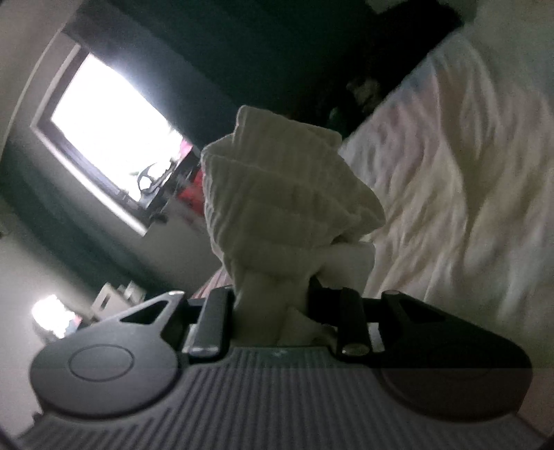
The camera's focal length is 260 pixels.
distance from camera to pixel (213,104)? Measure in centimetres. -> 140.7 cm
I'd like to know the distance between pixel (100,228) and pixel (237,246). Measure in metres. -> 2.169 m
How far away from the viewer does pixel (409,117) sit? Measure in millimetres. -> 503 mm
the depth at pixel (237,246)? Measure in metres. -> 0.101 m
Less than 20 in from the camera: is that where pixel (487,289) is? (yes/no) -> Yes
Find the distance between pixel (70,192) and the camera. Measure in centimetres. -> 156.6 cm
